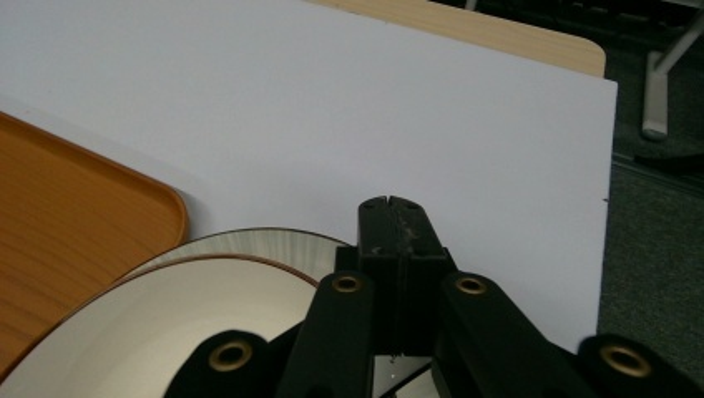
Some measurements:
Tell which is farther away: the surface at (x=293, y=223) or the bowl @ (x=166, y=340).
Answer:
the surface at (x=293, y=223)
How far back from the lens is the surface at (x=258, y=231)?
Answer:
17.2 centimetres
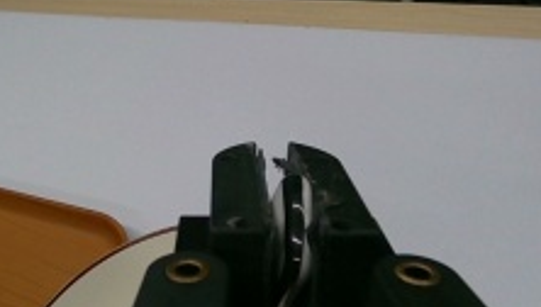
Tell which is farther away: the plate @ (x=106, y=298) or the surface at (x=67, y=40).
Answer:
the surface at (x=67, y=40)
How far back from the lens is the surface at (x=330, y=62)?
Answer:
39.4 centimetres
